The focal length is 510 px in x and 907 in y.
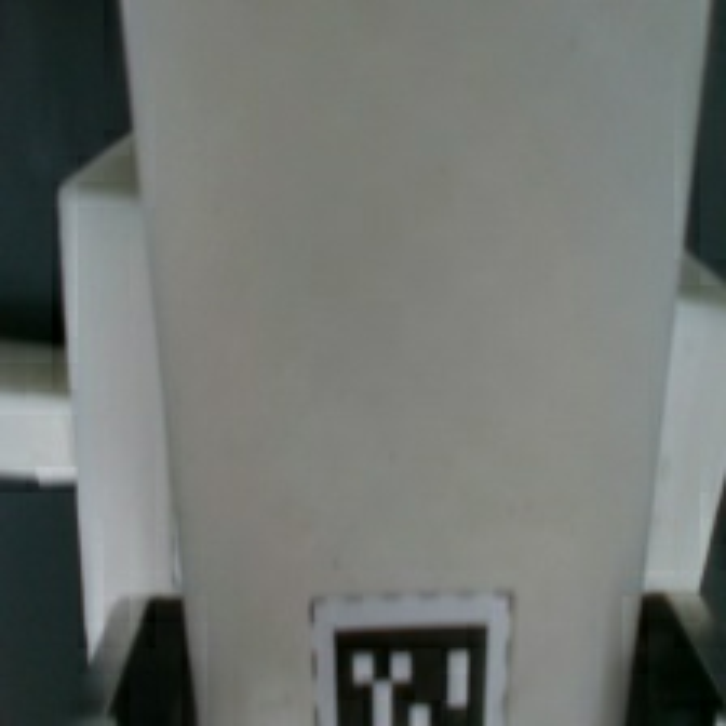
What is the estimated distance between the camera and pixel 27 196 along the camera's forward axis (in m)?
0.219

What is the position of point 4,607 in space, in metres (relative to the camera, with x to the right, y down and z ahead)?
(-0.181, 0.070, 0.254)

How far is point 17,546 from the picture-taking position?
247 mm

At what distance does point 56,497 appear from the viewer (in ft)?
0.796

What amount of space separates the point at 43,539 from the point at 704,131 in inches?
12.51

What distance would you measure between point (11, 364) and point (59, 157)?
0.053m

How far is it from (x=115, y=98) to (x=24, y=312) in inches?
2.74

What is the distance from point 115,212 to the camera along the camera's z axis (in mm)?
105

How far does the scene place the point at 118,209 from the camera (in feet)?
0.344

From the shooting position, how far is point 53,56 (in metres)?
0.208

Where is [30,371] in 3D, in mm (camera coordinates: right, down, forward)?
(-141, 3, 214)

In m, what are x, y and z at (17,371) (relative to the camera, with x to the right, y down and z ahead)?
(-0.146, 0.003, 0.213)

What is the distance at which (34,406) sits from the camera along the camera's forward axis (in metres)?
0.209

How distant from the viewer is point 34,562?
0.818 ft

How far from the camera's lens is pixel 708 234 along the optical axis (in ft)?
0.741
